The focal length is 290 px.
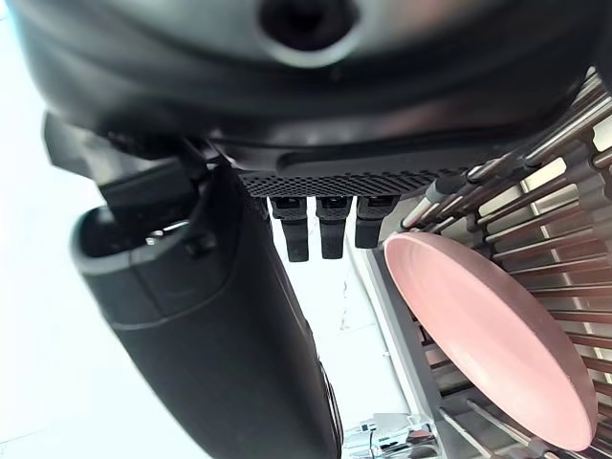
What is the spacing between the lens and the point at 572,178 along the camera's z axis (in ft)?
0.531

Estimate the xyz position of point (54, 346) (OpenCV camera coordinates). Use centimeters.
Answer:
(-40.7, 17.3, 47.0)

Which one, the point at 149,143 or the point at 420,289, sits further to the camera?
the point at 420,289

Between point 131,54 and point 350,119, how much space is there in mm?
33

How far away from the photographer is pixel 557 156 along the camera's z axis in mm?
164

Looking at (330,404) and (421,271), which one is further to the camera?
(421,271)

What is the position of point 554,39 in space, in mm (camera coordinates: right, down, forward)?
(36, -29, 42)

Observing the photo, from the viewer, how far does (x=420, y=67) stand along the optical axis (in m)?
0.043

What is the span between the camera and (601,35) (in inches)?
1.67

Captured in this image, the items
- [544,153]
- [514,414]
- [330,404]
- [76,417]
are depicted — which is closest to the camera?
[330,404]

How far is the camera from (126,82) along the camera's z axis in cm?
4.2

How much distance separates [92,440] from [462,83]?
0.668m

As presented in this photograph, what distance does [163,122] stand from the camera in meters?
0.047

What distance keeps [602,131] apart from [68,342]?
2.183 feet

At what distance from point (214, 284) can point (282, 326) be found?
19mm

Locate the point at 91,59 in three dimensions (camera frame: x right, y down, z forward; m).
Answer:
(-0.029, -0.025, 0.040)

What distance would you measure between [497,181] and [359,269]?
0.328 meters

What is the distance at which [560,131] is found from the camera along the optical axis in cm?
15.2

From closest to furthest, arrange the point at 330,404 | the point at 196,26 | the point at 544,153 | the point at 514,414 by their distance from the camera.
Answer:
the point at 196,26 < the point at 330,404 < the point at 544,153 < the point at 514,414

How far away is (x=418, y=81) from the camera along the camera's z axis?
0.044 meters

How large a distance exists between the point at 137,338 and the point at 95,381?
0.571m

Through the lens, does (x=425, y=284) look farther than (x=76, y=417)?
No

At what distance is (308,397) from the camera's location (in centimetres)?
6.7
